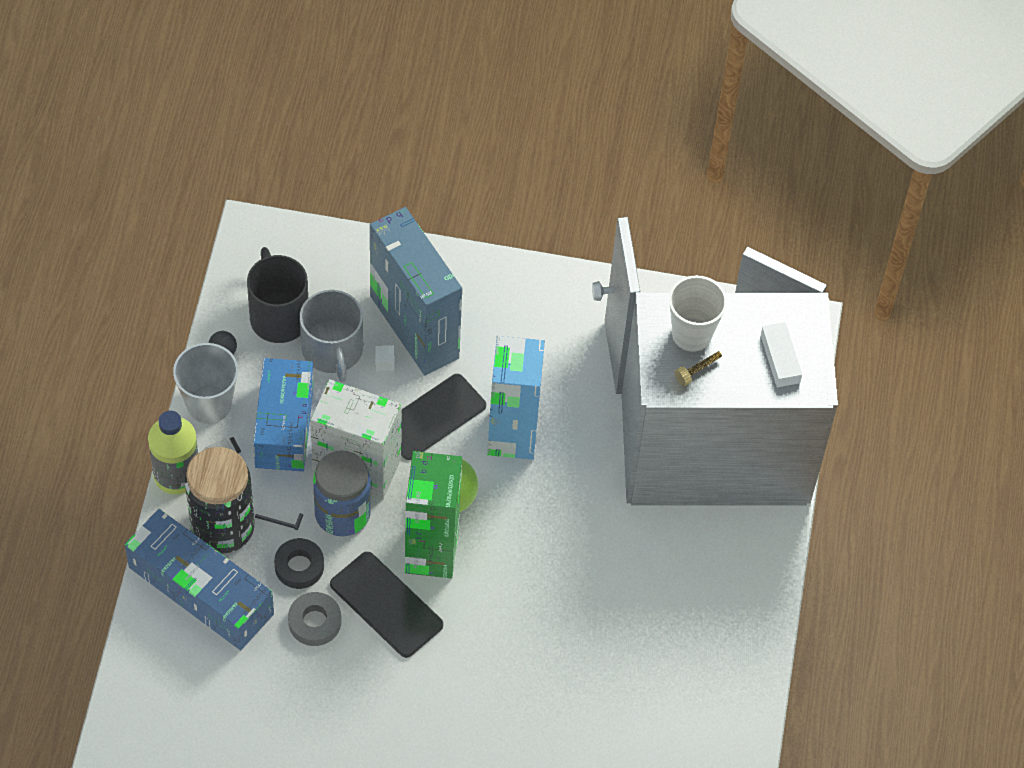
The camera sees the mug seen at [276, 297] at a depth of 4.05 metres.
The direct distance between the point at [290, 183] and the cup seen at [696, 311] works out to 1.32 metres.
As the crow flies, the mug seen at [276, 297] to the bottle seen at [171, 451] is 0.35 metres.
